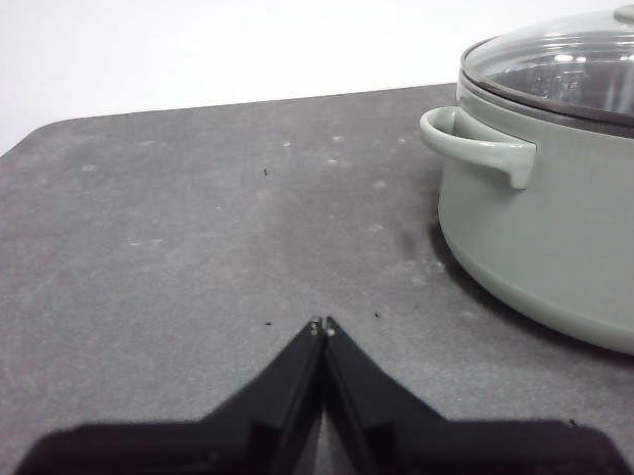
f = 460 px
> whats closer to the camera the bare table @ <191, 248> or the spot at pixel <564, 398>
spot at pixel <564, 398>
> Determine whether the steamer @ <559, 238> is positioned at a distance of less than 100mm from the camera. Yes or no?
no
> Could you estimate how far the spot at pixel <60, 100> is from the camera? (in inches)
28.6
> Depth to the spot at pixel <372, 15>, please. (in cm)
71.7
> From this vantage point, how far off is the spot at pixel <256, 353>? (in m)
0.287
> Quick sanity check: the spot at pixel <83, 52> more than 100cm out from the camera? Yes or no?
no
